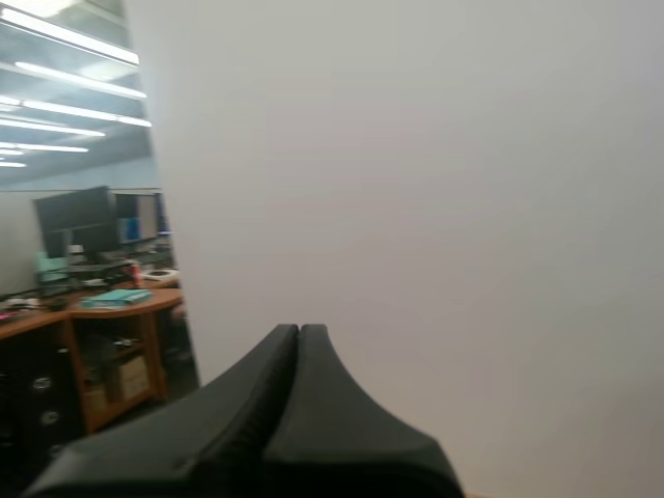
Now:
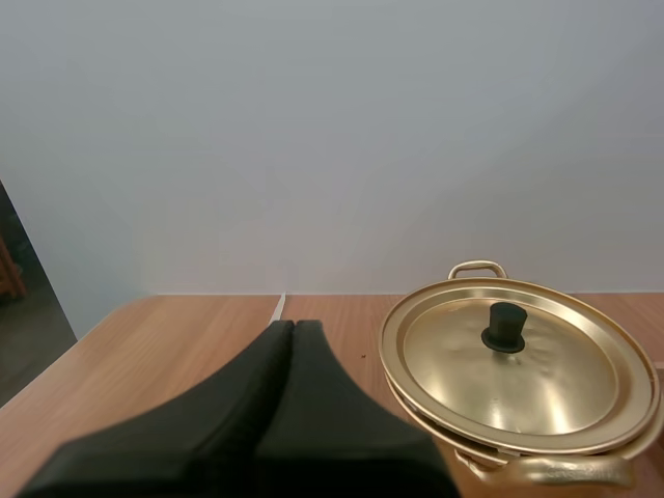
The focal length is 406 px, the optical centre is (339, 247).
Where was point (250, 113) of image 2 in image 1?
[412, 313]
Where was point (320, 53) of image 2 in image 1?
[478, 269]
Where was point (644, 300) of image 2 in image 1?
out of view
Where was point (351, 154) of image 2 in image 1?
[506, 355]
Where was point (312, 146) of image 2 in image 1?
[468, 345]
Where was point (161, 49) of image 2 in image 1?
[342, 260]
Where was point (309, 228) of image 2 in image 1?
[462, 418]
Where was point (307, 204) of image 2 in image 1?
[461, 396]
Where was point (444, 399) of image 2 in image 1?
out of view
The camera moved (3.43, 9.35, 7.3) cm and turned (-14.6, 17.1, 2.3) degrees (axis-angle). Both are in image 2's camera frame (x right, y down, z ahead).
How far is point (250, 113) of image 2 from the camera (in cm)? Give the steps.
In image 1: (412, 313)
Lens distortion: small
Corrected for the turn = (412, 313) rotated by (14.6, -17.1, -2.3) degrees = (290, 208)
Shift in y = 208 − 113 = 95 px
Pixels from centre = 208 − 247 = -39 px
Depth = (focal length × move down − pixels from centre × move ahead) ÷ shift = (406 × 9.35 − (-39) × 7.3) ÷ 95 = (3796.1 − (-284.7)) ÷ 95 = 4080.8 ÷ 95 = 43.0 cm
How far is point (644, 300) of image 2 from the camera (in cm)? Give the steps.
In image 1: out of view, so can't triangulate
Depth by eye ≈ 44.1 cm
